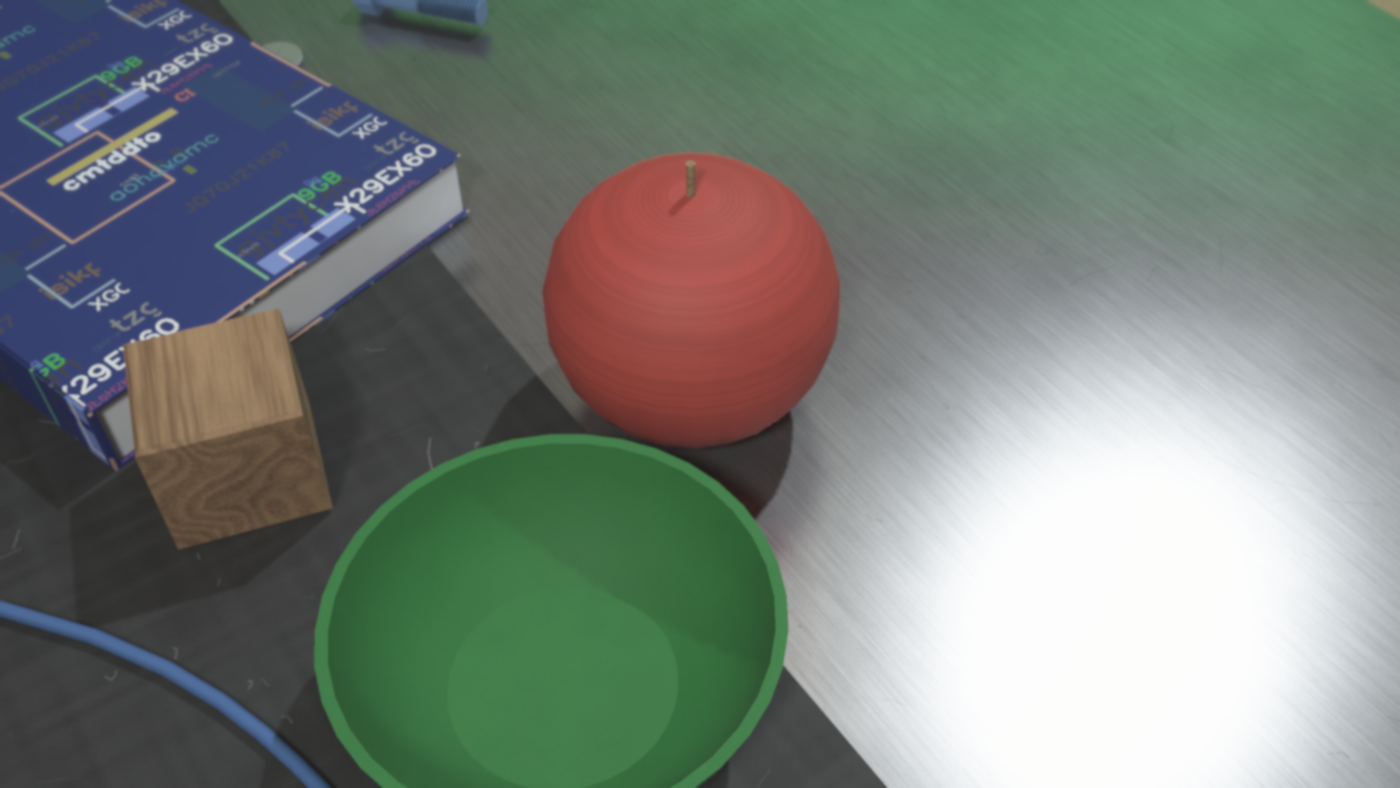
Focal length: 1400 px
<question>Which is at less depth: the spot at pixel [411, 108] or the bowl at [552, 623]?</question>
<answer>The bowl at [552, 623].</answer>
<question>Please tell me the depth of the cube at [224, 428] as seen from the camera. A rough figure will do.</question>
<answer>36 centimeters.</answer>
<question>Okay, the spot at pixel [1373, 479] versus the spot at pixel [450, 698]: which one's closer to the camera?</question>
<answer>The spot at pixel [450, 698].</answer>
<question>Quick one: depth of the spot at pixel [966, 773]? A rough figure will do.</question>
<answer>34 centimeters.</answer>
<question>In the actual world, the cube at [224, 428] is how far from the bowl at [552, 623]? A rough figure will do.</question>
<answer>10 centimeters.</answer>
